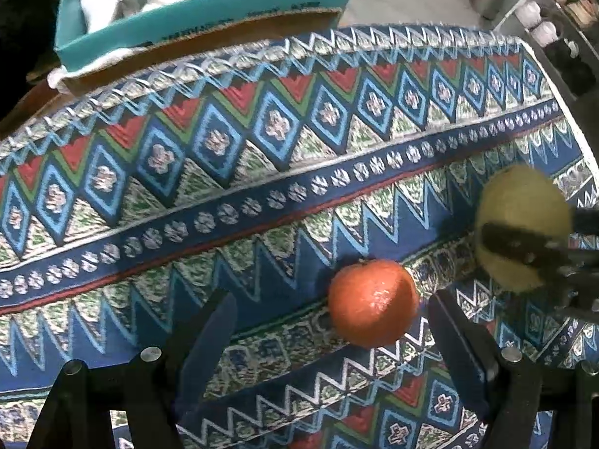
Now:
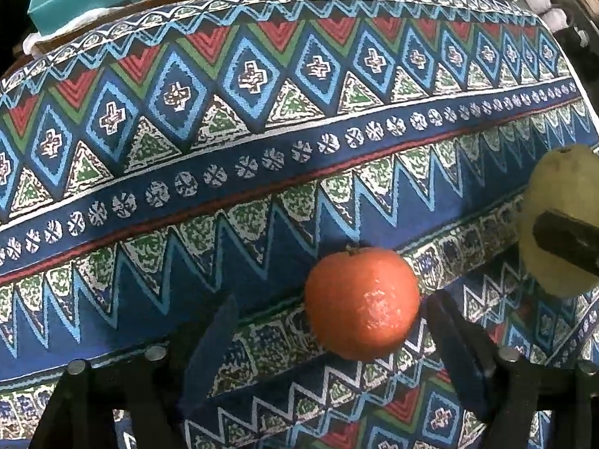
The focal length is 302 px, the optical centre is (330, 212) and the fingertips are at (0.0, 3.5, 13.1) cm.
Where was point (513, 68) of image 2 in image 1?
[497, 96]
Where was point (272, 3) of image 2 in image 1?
[289, 59]
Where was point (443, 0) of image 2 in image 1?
[433, 41]
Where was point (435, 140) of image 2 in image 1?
[428, 169]
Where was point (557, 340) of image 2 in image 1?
[547, 336]
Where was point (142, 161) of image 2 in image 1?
[190, 196]
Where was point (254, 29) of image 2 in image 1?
[276, 84]
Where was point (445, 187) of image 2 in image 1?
[438, 209]
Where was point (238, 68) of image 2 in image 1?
[265, 118]
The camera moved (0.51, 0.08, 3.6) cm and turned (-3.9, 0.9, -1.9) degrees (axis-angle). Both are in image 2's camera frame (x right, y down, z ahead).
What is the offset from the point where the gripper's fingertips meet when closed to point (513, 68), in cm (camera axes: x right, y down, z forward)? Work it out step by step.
Match in image 1: (497, 96)
Lens distortion: too large to triangulate
Depth by eye ≈ 19.8 cm
Right of the camera ≈ 15.4 cm
Down from the camera ≈ -12.1 cm
From the fingertips = (right, down, depth) - fingertips = (15.4, -12.1, 19.8) - (0.0, 3.5, 13.1) = (15.4, -15.6, 6.7) cm
Would the fingertips close on that exact spot? no
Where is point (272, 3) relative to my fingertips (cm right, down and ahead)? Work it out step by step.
Match in image 1: (289, 59)
Lens distortion: too large to triangulate
Depth by eye ≈ 13.0 cm
Right of the camera ≈ -3.1 cm
Down from the camera ≈ -11.1 cm
From the fingertips = (right, down, depth) - fingertips = (-3.1, -11.1, 13.0) - (0.0, 3.5, 13.1) = (-3.1, -14.6, -0.1) cm
Would the fingertips close on that exact spot? no
